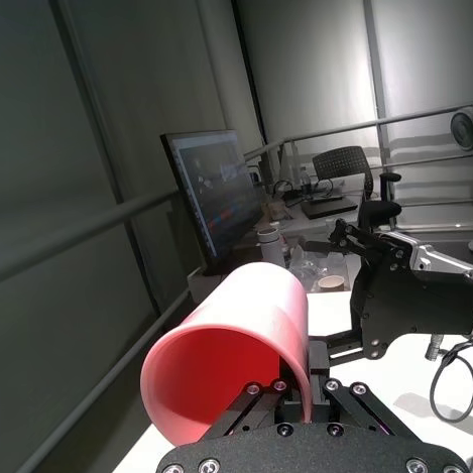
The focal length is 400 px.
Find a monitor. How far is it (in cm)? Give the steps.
Pixel: (206, 160)
Opposite edges: (197, 133), (237, 242)
Size in the image = √((237 − 197)² + (242 − 133)²) = 116 px
True size ≈ 36.2 cm
Distance from the camera = focal length × true size / size in the image = 400 × 36.2 / 116 = 124.8 cm
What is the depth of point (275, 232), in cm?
121.9
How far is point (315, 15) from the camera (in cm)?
295.2
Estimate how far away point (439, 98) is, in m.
2.903
